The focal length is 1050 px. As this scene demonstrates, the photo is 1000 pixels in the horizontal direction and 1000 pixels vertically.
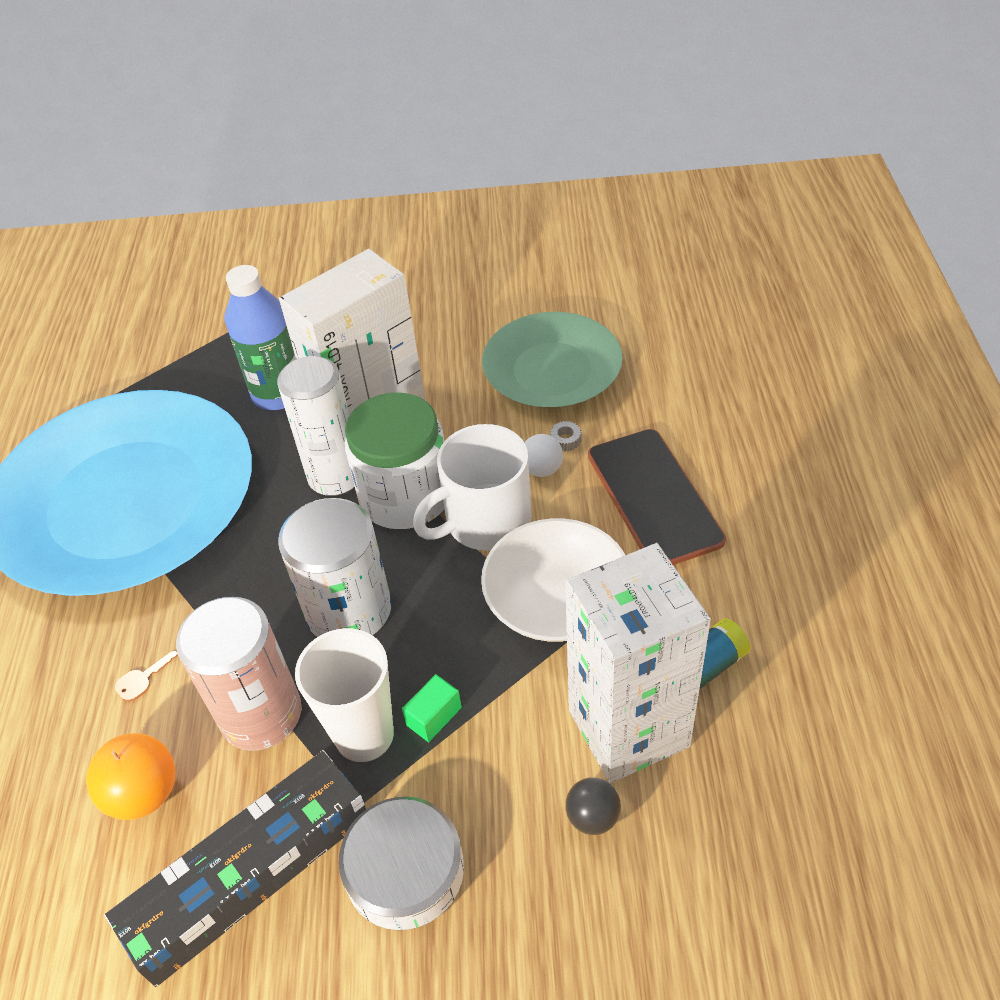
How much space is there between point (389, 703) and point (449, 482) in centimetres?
19.8

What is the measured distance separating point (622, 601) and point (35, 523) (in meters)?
0.595

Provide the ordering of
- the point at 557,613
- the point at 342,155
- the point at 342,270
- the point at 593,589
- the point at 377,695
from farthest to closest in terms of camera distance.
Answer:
1. the point at 342,155
2. the point at 342,270
3. the point at 557,613
4. the point at 377,695
5. the point at 593,589

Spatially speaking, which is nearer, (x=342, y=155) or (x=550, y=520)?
(x=550, y=520)

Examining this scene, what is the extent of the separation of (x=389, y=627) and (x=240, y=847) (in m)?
0.224

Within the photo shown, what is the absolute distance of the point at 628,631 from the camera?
26.05 inches

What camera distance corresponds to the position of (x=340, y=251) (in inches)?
48.42

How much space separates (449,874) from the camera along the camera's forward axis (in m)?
0.714

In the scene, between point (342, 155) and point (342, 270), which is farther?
point (342, 155)

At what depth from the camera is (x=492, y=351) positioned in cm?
107.7

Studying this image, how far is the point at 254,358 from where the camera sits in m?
1.012

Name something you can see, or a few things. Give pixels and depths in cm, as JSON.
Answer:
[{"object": "box", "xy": [634, 660], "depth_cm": 66.2}, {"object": "can", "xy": [318, 422], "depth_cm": 90.7}]

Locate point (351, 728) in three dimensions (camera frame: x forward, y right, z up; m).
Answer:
(0.755, -0.107, -0.164)

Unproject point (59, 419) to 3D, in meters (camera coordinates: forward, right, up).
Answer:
(1.043, -0.437, 0.080)

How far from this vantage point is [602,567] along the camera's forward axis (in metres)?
0.695

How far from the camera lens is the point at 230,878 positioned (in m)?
0.717

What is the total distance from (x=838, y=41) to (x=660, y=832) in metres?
2.923

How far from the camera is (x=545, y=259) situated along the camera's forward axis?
1.195m
